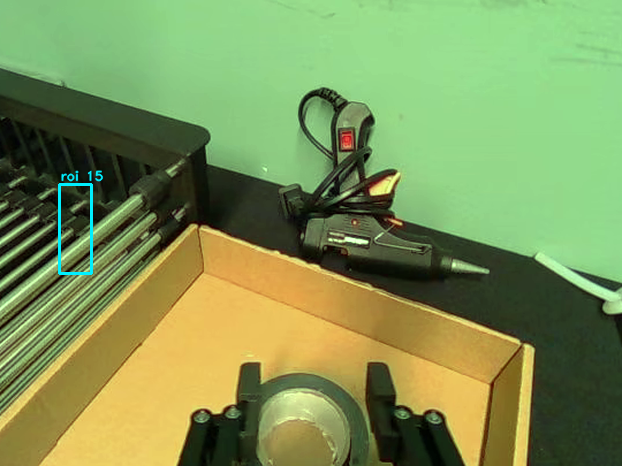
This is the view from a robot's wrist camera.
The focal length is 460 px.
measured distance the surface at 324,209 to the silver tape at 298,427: 0.14 m
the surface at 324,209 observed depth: 0.30 m
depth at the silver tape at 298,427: 0.23 m
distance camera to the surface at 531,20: 0.24 m
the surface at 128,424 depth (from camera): 0.22 m
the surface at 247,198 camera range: 0.37 m
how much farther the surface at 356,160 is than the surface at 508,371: 0.06 m
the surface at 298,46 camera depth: 0.31 m
